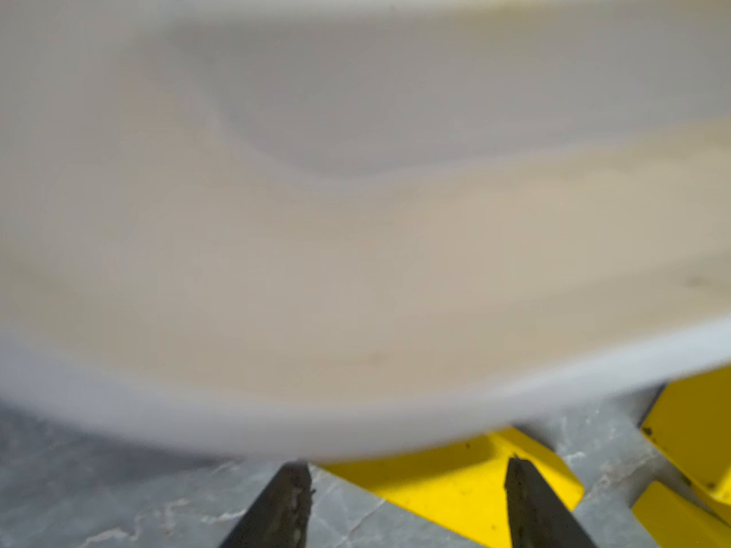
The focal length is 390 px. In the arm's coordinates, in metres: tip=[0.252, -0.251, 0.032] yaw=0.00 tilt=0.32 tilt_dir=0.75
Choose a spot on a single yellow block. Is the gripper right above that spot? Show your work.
Single yellow block: pixel (444, 492)
Where the gripper would land: (389, 449)
Gap right in the image ≈ 0.015 m
Gap up in the image ≈ -0.014 m
Image right, in the arm's axes = (cos(yaw), sin(yaw)) = (cos(0.00), sin(0.00)) = (1.000, 0.000)
Image up, in the arm's axes = (-sin(yaw), cos(yaw)) = (0.000, 1.000)
Move = gap right × image right + gap up × image up = 0.015 × (1.000, 0.000) + (-0.014) × (0.000, 1.000) = (0.015, -0.014) m
Target = tip + move = (0.252, -0.251) + (0.015, -0.014) = (0.267, -0.265) m
Distance to move = √(0.015² + (-0.014)²) = 0.021 m
Lined up (within 0.02 m)? 0.021 ≥ 0.02, so no
